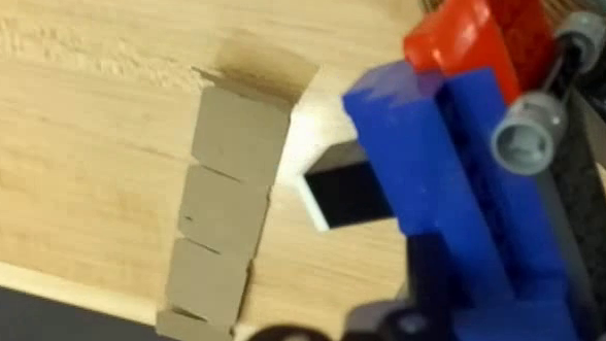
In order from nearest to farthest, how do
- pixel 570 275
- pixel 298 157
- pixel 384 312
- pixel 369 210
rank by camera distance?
pixel 384 312
pixel 570 275
pixel 369 210
pixel 298 157

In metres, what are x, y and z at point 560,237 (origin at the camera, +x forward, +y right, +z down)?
(0.146, 0.052, 0.013)

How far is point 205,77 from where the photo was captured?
0.354 m

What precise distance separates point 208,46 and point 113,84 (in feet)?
0.192

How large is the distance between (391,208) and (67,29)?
0.262 m

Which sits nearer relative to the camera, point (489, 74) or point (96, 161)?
point (489, 74)

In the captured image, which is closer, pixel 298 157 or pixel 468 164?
pixel 468 164

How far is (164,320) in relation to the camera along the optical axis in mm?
438

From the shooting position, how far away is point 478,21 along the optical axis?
13.7 centimetres

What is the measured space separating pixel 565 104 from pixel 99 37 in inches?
10.90

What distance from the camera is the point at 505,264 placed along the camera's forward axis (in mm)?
151

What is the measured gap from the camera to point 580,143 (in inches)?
6.08

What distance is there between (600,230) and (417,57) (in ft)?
0.182

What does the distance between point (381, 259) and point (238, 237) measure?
7.5 cm

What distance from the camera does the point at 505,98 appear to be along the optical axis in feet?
0.456

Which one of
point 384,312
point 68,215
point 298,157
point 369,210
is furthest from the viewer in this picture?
point 68,215

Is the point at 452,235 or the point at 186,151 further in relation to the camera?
the point at 186,151

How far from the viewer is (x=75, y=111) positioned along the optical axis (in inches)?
15.87

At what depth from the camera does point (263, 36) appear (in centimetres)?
34.6

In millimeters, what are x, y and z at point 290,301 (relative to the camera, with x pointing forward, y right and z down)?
(406, -6, 70)

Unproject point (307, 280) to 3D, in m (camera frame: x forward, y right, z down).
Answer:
(0.397, 0.003, 0.058)

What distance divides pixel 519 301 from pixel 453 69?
50 millimetres

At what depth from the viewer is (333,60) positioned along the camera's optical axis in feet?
1.103
